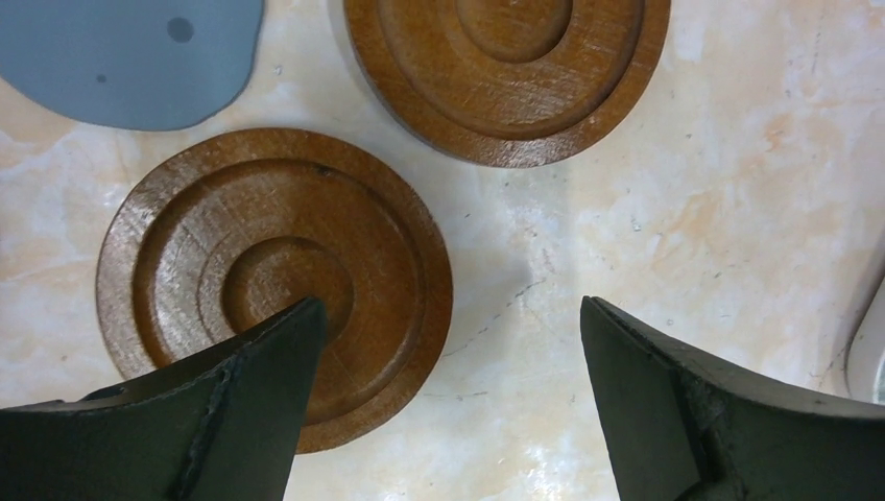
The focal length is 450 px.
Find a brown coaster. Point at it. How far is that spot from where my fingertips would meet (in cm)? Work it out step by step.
Where the fingertips would meet: at (449, 309), depth ≈ 14.9 cm
Brown coaster: at (271, 219), depth ≈ 14.2 cm
Ahead = object depth - fingertip depth = 14.2 - 14.9 = -0.7 cm
Right of the fingertips ≈ -5.6 cm
Down from the fingertips ≈ -2.9 cm
Straight-line distance = √(ahead² + right² + down²) = √((-0.7)² + (-5.6)² + (-2.9)²) = 6.3 cm
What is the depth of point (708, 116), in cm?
17.5
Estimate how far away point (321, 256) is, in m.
0.149
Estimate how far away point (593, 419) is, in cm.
19.0
